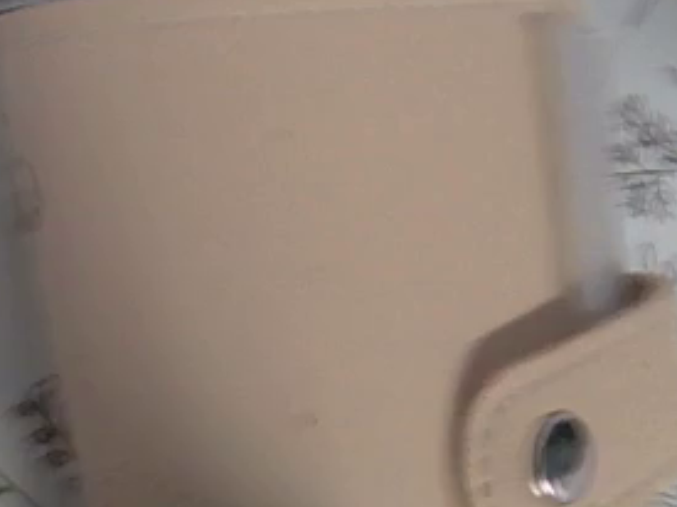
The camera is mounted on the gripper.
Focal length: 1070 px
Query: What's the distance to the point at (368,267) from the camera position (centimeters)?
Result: It's 10.8 centimeters away.
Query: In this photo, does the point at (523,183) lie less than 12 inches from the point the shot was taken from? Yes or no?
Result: yes
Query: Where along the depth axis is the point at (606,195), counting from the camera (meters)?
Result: Depth: 0.160 meters.
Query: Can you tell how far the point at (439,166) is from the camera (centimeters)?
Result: About 11.6 centimeters from the camera.
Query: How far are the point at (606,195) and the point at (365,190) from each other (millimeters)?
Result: Close to 62 millimeters.
